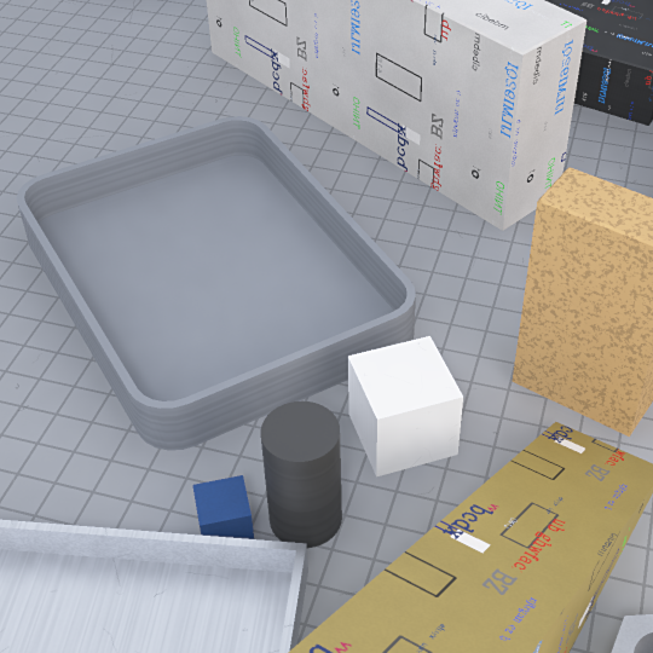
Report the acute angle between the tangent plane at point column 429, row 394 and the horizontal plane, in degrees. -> 0
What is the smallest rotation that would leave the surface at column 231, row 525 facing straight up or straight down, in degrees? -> 88
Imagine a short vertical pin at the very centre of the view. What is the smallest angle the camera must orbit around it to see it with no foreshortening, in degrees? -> 44
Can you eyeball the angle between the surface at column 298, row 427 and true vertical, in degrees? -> 90
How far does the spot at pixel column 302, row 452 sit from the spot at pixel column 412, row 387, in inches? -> 2.3
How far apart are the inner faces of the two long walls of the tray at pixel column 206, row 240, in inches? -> 4.5
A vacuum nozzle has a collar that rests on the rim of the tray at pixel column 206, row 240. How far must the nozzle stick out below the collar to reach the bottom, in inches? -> 0.8
